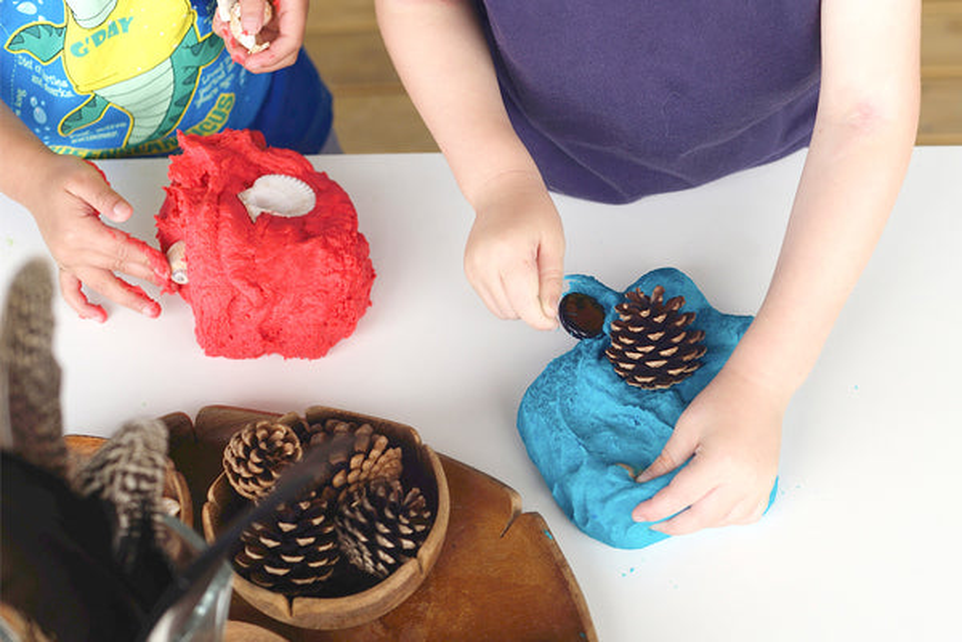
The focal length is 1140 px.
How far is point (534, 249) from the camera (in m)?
0.69
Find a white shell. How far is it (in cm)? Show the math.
Pixel: (278, 196)
Opposite edges: (238, 196), (315, 196)
Span in the image = 315 - 238 = 77 px
Real span ≈ 5.0 cm
Depth = focal length · real span / span in the image = 1140 · 5.0 / 77 = 74.0 cm
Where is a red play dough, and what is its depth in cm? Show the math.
Pixel: (263, 252)
Opposite edges: (178, 134), (331, 345)
Span in the image = √((331 - 178)² + (345 - 134)²) = 261 px
Real span ≈ 16.5 cm
Depth = focal length · real span / span in the image = 1140 · 16.5 / 261 = 72.1 cm
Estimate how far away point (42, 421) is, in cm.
47.8
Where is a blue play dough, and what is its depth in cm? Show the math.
Pixel: (614, 416)
Opposite edges: (569, 516), (679, 272)
Span in the image = √((679 - 569)² + (516 - 272)²) = 268 px
Real span ≈ 16.3 cm
Depth = focal length · real span / span in the image = 1140 · 16.3 / 268 = 69.3 cm
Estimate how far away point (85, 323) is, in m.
0.78
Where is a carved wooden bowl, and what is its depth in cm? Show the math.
Pixel: (380, 589)
Opposite edges: (246, 599), (444, 477)
Span in the image = √((444 - 246)² + (599 - 477)²) = 233 px
Real span ≈ 12.9 cm
Depth = focal length · real span / span in the image = 1140 · 12.9 / 233 = 63.1 cm
